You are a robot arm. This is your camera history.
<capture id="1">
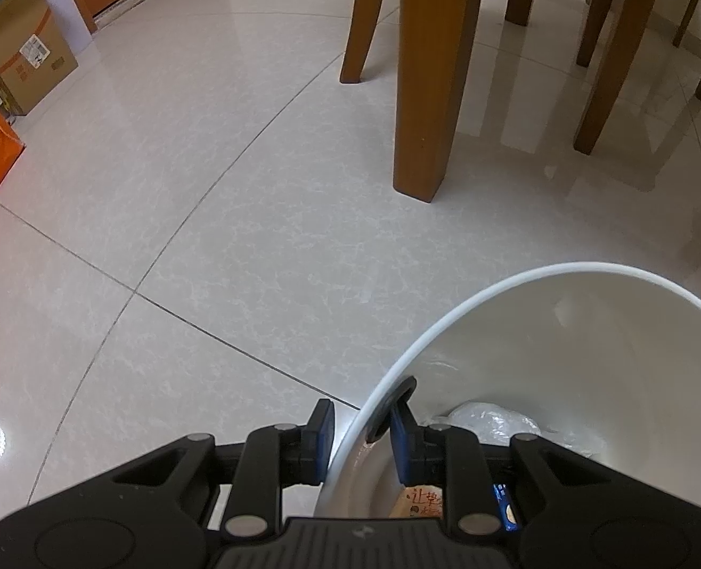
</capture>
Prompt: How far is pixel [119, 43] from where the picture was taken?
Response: 84.6 centimetres

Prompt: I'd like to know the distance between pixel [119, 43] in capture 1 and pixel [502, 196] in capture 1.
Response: 110.7 centimetres

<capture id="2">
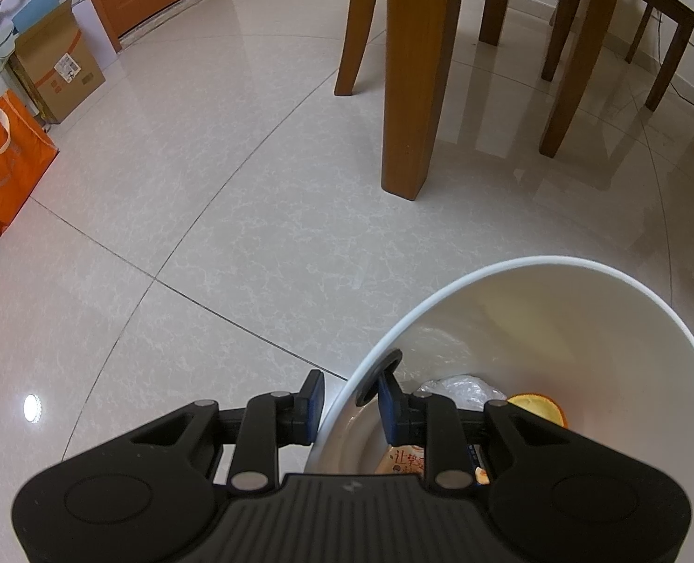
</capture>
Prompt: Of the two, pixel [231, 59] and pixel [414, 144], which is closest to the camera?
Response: pixel [414, 144]

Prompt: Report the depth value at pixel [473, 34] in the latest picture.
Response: 76.9 centimetres

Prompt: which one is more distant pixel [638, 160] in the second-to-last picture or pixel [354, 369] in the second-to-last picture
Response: pixel [638, 160] in the second-to-last picture

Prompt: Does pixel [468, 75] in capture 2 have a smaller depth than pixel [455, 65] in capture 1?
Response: no

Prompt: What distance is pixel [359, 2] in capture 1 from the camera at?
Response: 49.6 centimetres

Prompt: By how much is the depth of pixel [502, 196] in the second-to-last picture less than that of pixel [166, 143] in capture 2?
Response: 10.0 centimetres

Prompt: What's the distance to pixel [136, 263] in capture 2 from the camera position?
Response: 46.4 centimetres

